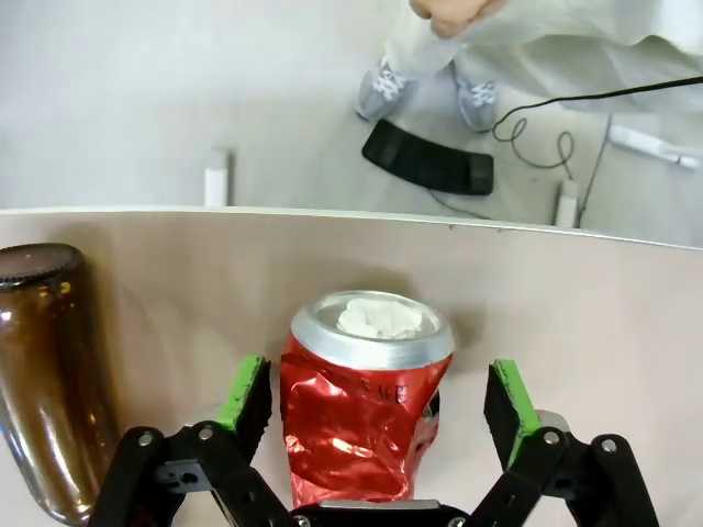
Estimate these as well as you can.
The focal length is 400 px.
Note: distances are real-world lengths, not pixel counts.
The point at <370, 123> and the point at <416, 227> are 87 centimetres apart.
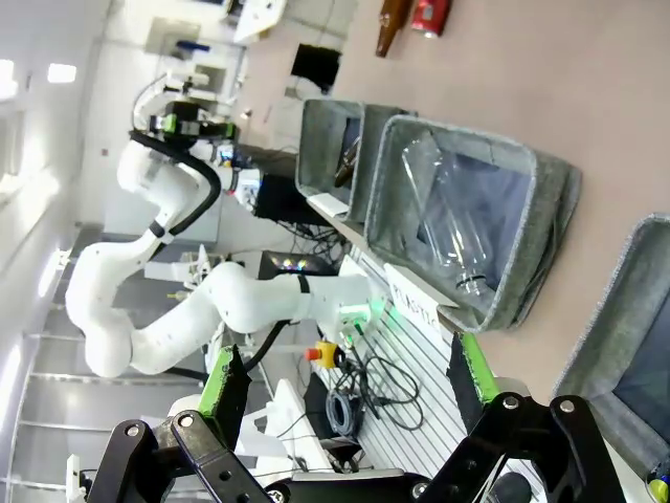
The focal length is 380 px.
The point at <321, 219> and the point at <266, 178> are 38 centimetres apart.
